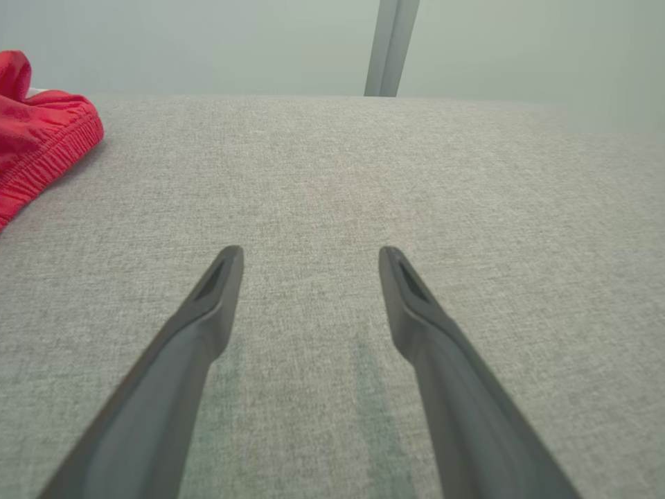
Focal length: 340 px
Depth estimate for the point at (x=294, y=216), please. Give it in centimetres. Around 16.7 cm
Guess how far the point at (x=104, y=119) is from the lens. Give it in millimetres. Around 215 mm
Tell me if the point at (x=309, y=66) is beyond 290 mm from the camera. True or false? True
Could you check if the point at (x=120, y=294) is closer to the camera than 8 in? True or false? True
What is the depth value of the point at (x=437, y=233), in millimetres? Around 174 mm
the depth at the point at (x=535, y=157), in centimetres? Around 25.1 cm
